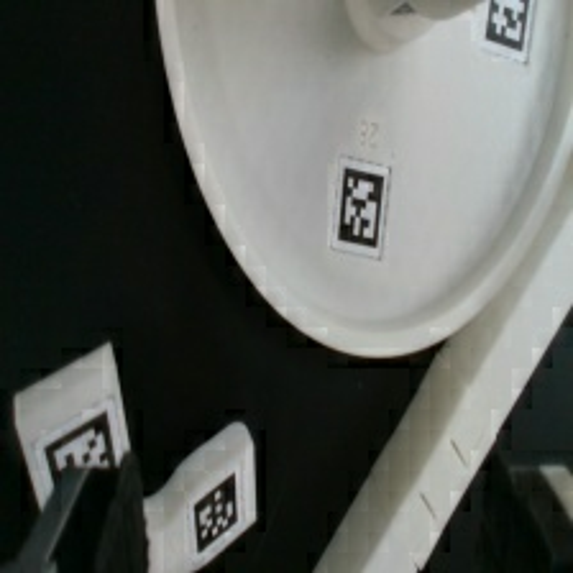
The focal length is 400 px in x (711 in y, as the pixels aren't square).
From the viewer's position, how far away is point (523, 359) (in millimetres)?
192

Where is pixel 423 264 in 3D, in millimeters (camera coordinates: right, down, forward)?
(67, -5, 204)

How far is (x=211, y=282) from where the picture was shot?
196mm

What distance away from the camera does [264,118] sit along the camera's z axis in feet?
0.616

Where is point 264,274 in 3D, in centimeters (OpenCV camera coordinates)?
(-1.2, -0.2, 18.4)

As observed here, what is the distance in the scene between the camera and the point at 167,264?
193mm

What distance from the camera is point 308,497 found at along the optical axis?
0.705 ft

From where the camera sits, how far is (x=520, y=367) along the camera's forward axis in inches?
7.56

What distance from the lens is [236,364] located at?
202 mm

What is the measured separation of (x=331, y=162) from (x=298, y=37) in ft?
0.117

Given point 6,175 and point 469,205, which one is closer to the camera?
point 6,175

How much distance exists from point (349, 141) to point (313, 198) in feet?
0.075

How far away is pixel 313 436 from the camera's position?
0.211m

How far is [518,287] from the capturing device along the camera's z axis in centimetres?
19.4

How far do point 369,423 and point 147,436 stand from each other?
114mm

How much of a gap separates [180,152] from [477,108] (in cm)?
14.4

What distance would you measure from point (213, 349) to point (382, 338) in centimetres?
8.2

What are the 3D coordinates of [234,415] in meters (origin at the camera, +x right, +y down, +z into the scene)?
(-0.029, 0.038, 0.205)

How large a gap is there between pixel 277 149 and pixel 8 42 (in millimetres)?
119

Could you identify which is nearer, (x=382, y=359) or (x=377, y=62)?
(x=377, y=62)
